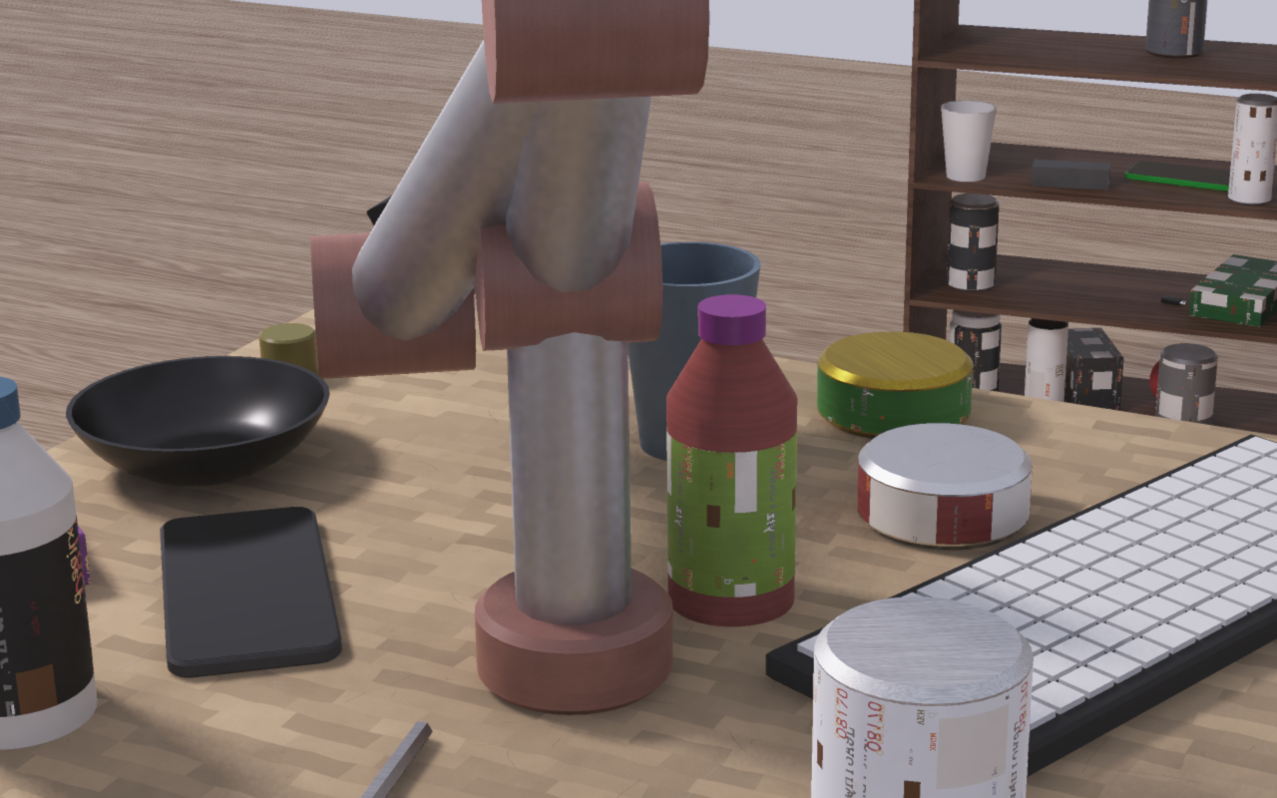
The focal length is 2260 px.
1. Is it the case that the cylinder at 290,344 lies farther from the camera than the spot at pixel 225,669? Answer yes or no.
Yes.
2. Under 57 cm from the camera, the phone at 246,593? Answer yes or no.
No.
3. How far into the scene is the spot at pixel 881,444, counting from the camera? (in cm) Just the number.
112.4
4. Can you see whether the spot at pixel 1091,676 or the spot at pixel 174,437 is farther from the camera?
spot at pixel 174,437
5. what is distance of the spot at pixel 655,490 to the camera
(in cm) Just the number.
116.2
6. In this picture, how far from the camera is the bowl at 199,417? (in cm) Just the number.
124.0
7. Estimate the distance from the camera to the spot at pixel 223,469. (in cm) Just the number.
114.5
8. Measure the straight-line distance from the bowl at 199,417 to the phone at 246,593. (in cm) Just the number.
22.5
